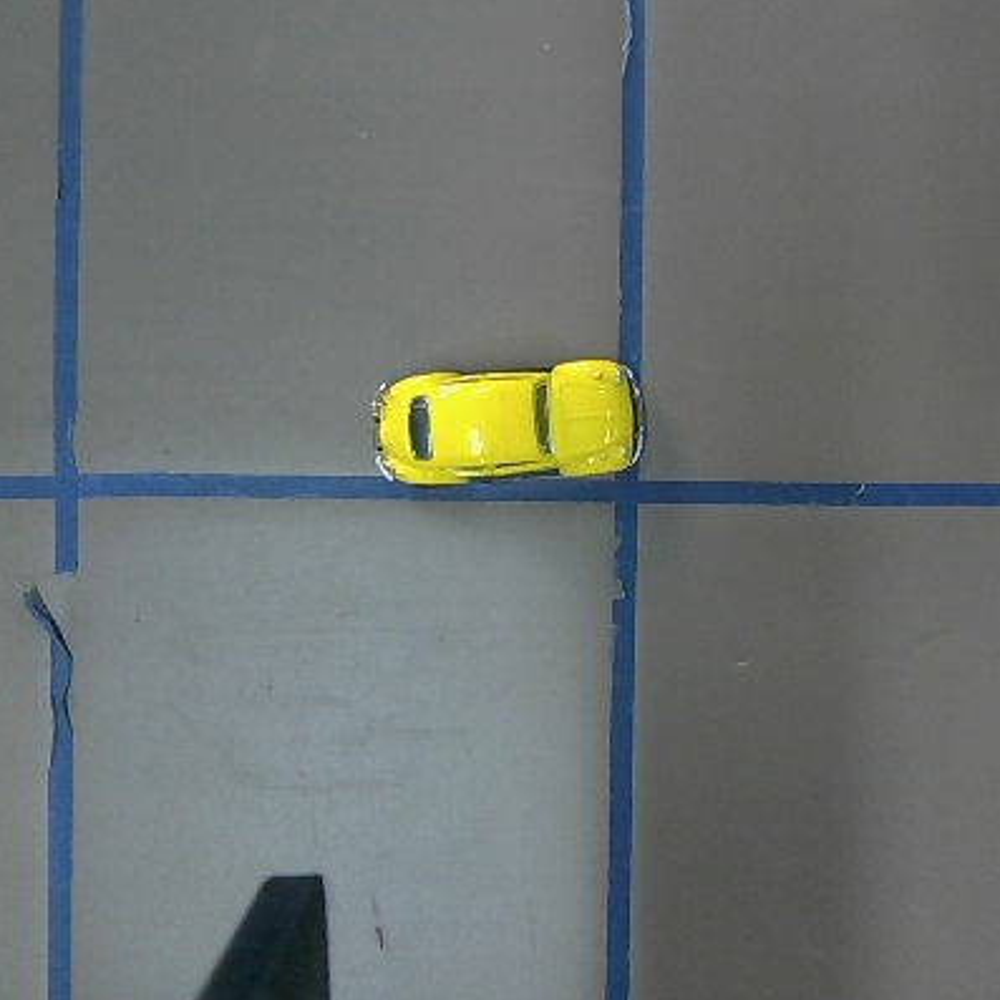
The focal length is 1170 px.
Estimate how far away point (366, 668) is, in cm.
50.4
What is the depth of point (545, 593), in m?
0.505
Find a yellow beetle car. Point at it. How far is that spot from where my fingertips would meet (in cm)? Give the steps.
Where the fingertips would meet: pixel (673, 903), depth ~ 16.0 cm
Yellow beetle car: pixel (452, 429), depth ~ 46.5 cm
Ahead = object depth - fingertip depth = 46.5 - 16.0 = 30.5 cm
Right of the fingertips ~ -6.6 cm
Down from the fingertips ~ -7.8 cm
Total distance = sqrt(ahead**2 + right**2 + down**2) = sqrt(30.5**2 + (-6.6)**2 + (-7.8)**2) = 32.2 cm
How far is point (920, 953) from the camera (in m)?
0.509
